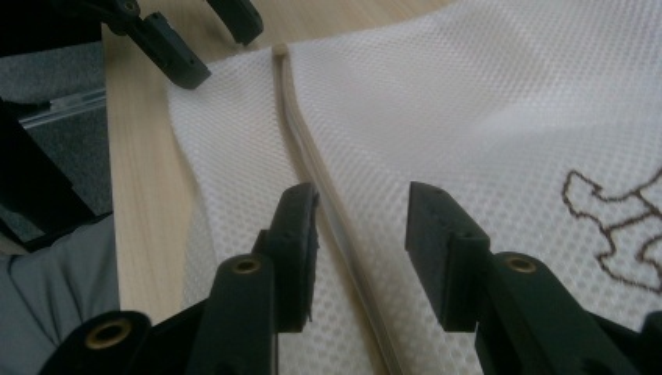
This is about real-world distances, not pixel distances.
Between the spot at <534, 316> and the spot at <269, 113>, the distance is 0.178 m.
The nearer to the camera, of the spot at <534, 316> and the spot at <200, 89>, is the spot at <534, 316>.
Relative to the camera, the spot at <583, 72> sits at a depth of 0.203 m.
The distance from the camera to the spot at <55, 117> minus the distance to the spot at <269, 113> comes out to 0.911 m.
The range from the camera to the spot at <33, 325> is 0.204 m.
